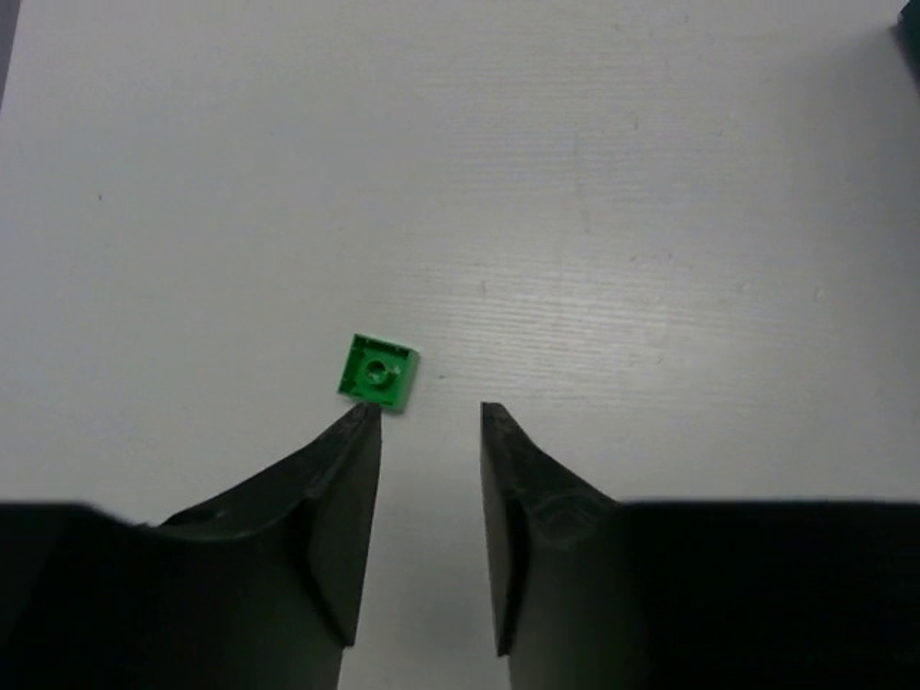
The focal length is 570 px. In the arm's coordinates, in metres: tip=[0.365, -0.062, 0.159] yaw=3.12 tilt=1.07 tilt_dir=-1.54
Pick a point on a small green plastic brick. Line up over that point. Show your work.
Small green plastic brick: at (378, 374)
Where the gripper would land: (469, 435)
Gap right in the picture: about -0.046 m
Gap up in the picture: about 0.031 m
Picture right, in the arm's axes = (cos(yaw), sin(yaw)) = (cos(3.12), sin(3.12)) = (-1.000, 0.022)
Picture up, in the arm's axes = (-sin(yaw), cos(yaw)) = (-0.022, -1.000)
Move = gap right * picture right + gap up * picture up = -0.046 * (-1.000, 0.022) + 0.031 * (-0.022, -1.000) = (0.045, -0.032) m
New position = tip + move = (0.365, -0.062) + (0.045, -0.032) = (0.410, -0.094) m
Distance to move = sqrt(0.045^2 + (-0.032)^2) = 0.055 m
Lined up to begin with (within 0.02 m)? 0.055 >= 0.02, so no
